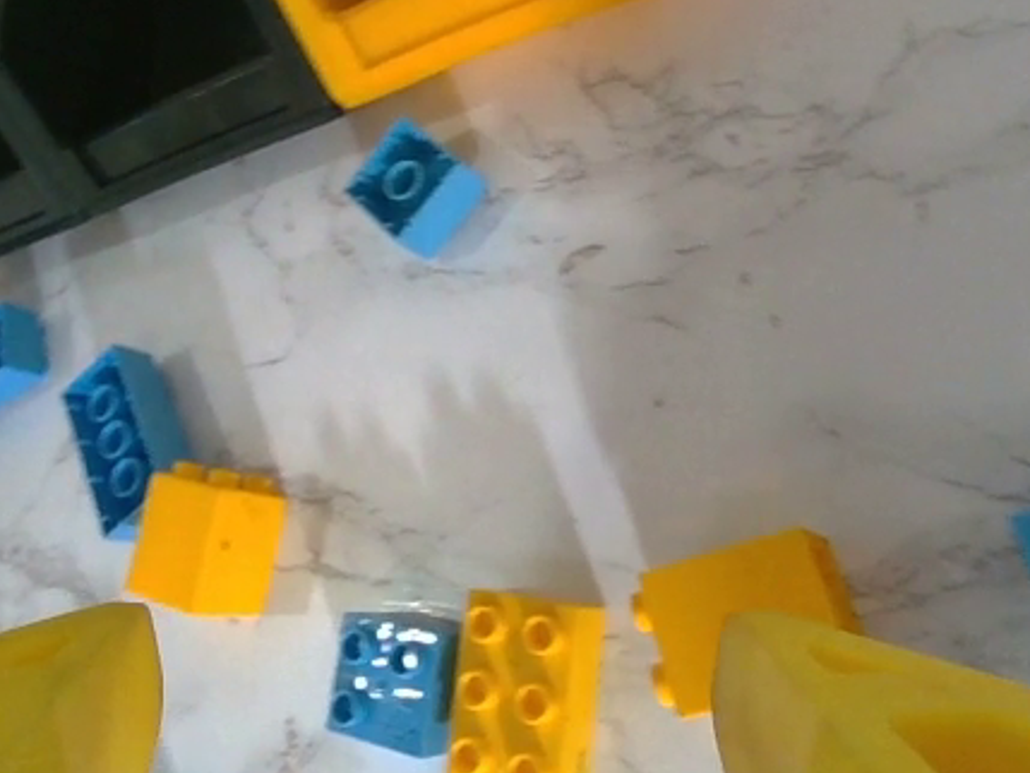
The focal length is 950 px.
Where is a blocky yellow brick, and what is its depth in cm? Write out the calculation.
Position in the image: (210, 531)
Endpoints: (192, 610), (223, 472)
Span in pixels = √((223 − 192)² + (610 − 472)²) = 141 px
Physical span ≈ 4.1 cm
Distance = focal length × physical span ÷ span in pixels = 950 × 4.1 ÷ 141 = 27.6 cm
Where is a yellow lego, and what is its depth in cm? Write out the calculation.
Position in the image: (531, 651)
Endpoints: (455, 694), (596, 708)
Span in pixels = √((596 − 455)² + (708 − 694)²) = 142 px
Physical span ≈ 3.6 cm
Distance = focal length × physical span ÷ span in pixels = 950 × 3.6 ÷ 142 = 24.1 cm
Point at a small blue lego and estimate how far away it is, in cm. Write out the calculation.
Position in the image: (418, 190)
Endpoints: (372, 156), (462, 225)
Span in pixels = √((462 − 372)² + (225 − 156)²) = 113 px
Physical span ≈ 3.7 cm
Distance = focal length × physical span ÷ span in pixels = 950 × 3.7 ÷ 113 = 31.1 cm
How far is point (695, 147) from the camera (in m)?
0.271
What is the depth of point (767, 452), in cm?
23.8
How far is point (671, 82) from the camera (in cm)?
28.1
